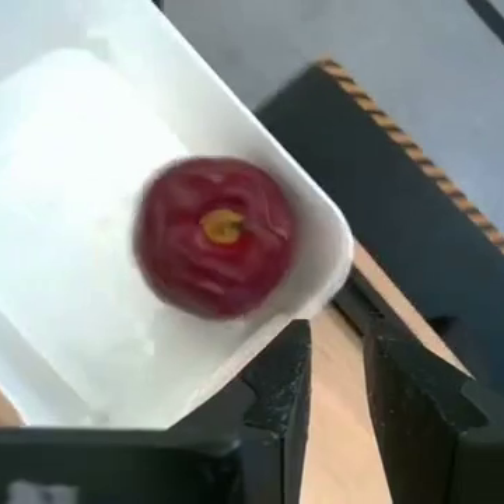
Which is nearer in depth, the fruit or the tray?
the fruit
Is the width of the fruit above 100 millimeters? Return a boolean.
false
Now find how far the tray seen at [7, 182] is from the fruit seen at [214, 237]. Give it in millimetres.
approximately 134 millimeters
